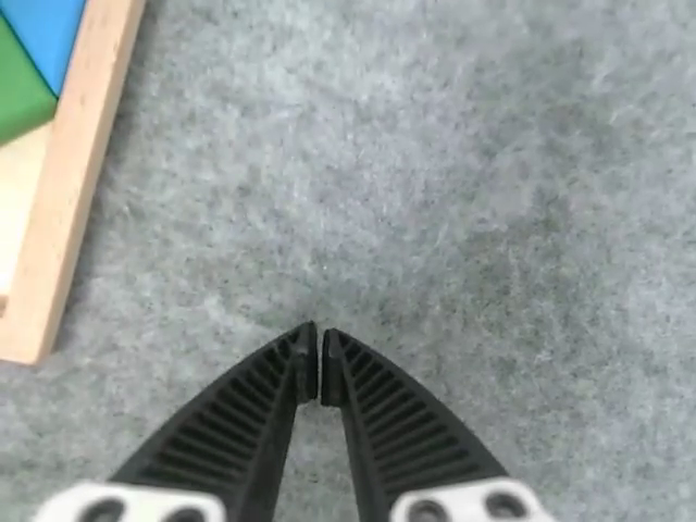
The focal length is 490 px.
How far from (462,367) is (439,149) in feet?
0.197

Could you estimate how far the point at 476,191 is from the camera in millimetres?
135

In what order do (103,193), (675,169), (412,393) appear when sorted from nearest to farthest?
(412,393), (103,193), (675,169)

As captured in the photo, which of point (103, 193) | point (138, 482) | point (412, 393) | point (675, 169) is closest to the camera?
point (138, 482)

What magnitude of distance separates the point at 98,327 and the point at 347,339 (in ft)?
0.200

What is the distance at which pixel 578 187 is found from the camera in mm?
140

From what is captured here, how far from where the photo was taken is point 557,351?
141mm

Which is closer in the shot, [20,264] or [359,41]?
[20,264]

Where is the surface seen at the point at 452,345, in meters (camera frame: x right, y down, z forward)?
(0.026, 0.023, 0.135)

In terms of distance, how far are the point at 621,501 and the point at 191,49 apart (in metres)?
0.174

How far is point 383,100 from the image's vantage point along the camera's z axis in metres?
0.131

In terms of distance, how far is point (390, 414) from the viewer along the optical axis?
9.3 centimetres

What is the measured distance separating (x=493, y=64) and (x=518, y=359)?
0.082 metres

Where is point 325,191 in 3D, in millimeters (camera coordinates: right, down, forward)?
(-9, -18, 129)

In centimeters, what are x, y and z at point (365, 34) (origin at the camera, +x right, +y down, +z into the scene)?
(0.2, -6.0, 13.0)

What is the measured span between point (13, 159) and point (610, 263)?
0.519 feet

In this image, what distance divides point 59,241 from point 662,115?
0.537 feet

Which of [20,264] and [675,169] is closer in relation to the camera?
[20,264]

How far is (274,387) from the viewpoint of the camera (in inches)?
4.16

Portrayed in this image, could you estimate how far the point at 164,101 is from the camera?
0.399 feet

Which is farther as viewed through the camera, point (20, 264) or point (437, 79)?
point (437, 79)

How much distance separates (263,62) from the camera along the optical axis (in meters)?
0.126

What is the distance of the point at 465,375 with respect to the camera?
13.6 centimetres
